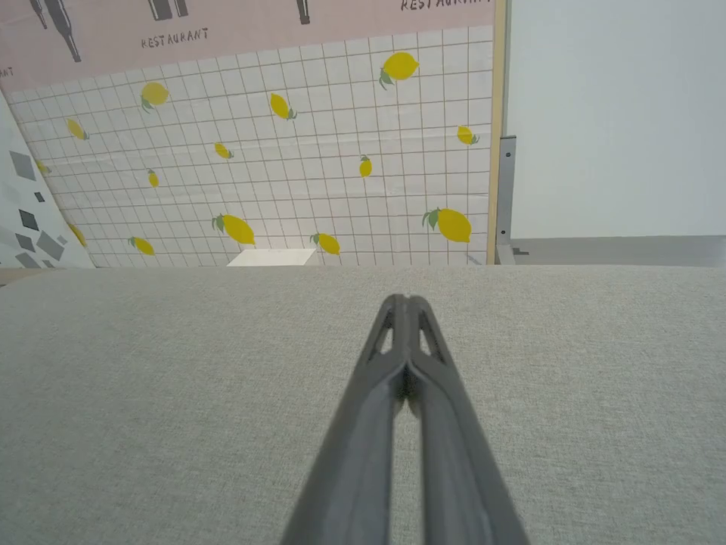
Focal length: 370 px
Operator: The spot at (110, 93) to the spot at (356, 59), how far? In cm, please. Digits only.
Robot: 62.9
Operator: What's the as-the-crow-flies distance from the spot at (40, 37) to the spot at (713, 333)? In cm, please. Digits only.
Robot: 136.9
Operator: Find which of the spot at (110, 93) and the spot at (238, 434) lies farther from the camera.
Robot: spot at (110, 93)
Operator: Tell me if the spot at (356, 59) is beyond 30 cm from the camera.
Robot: Yes
